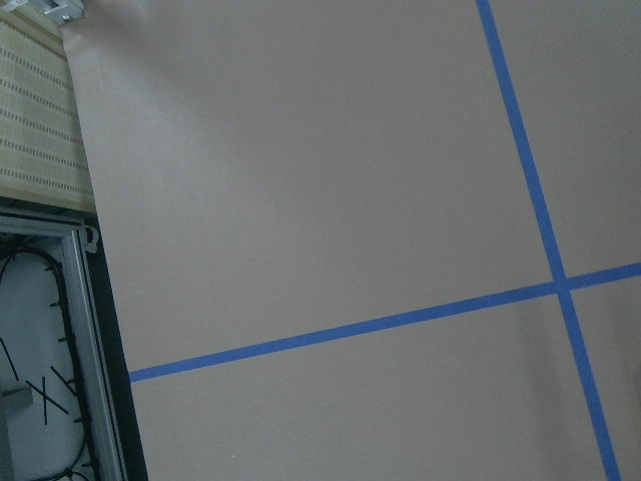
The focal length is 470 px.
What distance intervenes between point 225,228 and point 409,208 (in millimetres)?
168

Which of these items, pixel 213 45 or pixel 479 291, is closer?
pixel 479 291

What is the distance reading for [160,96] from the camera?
45.4 centimetres

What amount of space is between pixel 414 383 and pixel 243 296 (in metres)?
0.168

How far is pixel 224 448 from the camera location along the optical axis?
0.422 meters

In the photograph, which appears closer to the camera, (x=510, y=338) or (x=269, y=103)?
(x=510, y=338)

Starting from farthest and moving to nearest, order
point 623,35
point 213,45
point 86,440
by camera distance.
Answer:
1. point 86,440
2. point 213,45
3. point 623,35

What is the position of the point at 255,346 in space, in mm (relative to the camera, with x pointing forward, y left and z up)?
(422, 59, -93)

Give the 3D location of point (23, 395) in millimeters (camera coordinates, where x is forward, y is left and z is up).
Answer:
(1287, 826, -422)

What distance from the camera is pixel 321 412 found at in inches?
16.02

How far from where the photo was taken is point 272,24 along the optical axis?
43.6 cm

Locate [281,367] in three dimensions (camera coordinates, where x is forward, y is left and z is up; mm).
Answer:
(416, 35, -111)

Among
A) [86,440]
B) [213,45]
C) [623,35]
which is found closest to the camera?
[623,35]

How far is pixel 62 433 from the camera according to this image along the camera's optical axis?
1.276 metres

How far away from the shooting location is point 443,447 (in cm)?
38.5

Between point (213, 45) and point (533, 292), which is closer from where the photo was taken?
point (533, 292)

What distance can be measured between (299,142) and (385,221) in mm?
106

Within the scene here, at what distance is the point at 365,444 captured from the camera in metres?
0.398

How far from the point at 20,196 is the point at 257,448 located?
38.44 inches

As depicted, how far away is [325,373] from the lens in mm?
408

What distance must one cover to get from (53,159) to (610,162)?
121.6 cm

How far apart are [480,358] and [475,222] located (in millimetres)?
112

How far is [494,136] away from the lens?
1.282ft
